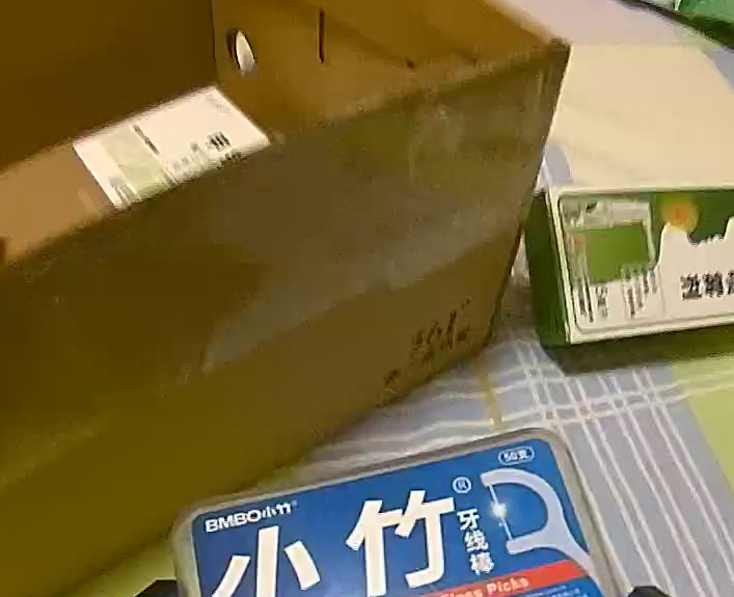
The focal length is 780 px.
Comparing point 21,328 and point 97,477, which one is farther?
point 97,477

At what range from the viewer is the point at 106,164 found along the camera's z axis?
30.8cm

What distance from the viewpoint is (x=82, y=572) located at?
20.7 centimetres

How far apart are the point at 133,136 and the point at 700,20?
38.1 cm

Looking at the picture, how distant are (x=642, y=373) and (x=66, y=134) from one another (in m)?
0.282

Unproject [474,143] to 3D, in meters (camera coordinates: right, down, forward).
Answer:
(0.027, -0.040, 0.193)

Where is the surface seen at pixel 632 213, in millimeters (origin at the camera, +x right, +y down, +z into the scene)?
(95, -33, 268)

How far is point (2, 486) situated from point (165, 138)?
192 mm

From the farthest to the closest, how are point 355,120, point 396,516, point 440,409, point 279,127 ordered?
point 279,127, point 440,409, point 355,120, point 396,516

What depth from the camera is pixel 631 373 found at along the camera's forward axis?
280 millimetres

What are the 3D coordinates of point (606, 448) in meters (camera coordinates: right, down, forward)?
(0.084, 0.051, 0.257)

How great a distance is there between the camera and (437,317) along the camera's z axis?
9.55 inches

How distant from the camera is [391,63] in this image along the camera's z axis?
25.4 cm

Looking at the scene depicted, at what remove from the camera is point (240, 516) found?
126 millimetres

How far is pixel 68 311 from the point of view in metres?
0.144

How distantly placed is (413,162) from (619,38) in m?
0.337

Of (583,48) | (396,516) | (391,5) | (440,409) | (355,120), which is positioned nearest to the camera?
(396,516)

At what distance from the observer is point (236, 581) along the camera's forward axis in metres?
0.117

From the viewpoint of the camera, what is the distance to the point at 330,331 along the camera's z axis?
8.21 inches

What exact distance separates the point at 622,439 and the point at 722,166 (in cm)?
19.2

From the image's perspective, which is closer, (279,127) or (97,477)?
(97,477)

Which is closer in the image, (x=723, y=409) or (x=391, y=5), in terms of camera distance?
(x=391, y=5)

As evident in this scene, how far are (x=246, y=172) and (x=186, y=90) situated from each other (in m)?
0.255
